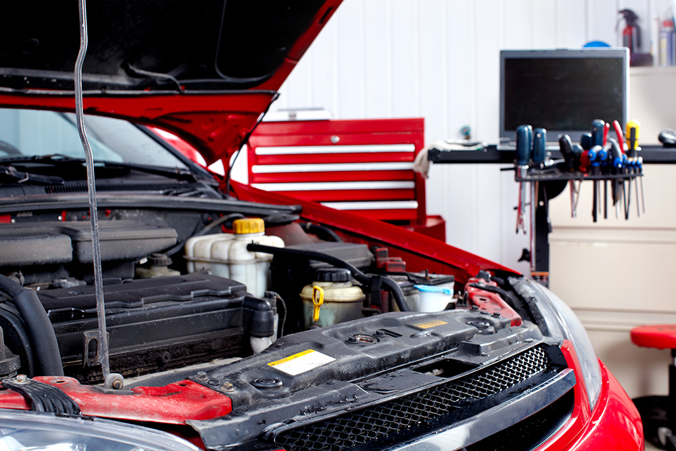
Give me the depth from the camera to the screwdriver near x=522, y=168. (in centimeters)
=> I'd say 199.5 cm.
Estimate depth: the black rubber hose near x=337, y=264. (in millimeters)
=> Maybe 1542 mm.
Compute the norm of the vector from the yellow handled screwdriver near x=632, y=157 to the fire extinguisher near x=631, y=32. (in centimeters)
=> My estimate is 109.6 cm.
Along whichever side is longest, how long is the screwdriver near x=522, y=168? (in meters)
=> around 0.267 m
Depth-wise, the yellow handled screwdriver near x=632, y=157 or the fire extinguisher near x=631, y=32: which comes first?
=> Looks like the yellow handled screwdriver.
